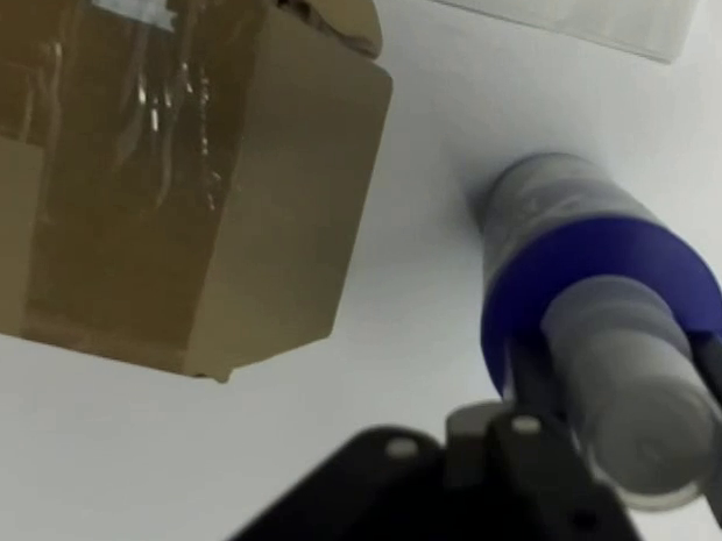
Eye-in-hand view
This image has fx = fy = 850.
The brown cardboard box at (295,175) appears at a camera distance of 0.258 m.
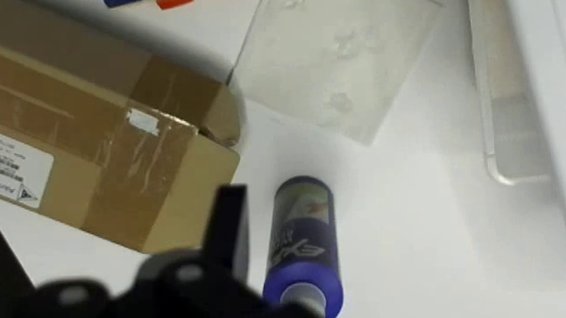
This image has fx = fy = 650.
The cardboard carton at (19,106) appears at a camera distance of 0.457 m.
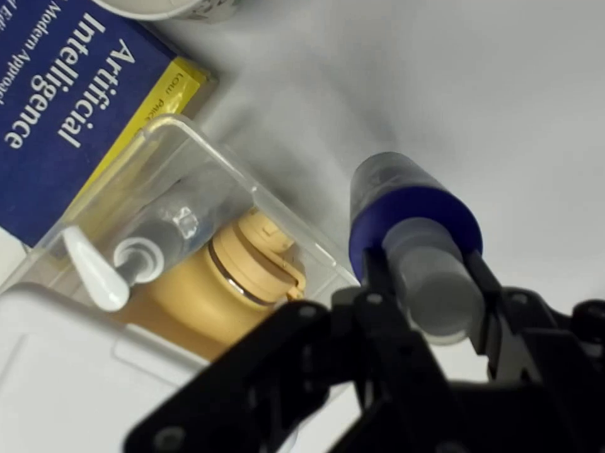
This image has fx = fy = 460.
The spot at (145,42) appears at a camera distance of 0.308 m.
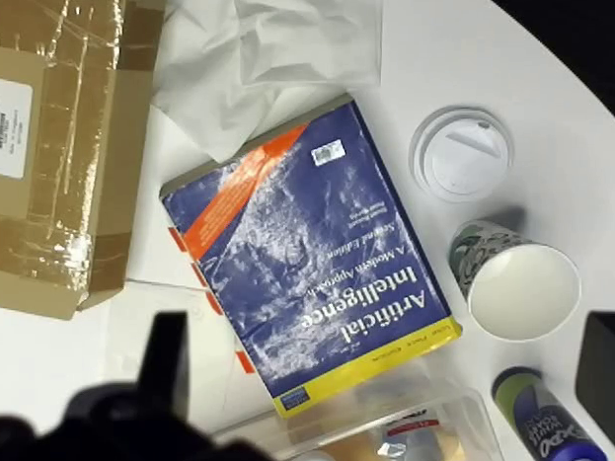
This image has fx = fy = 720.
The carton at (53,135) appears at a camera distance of 0.567 m.
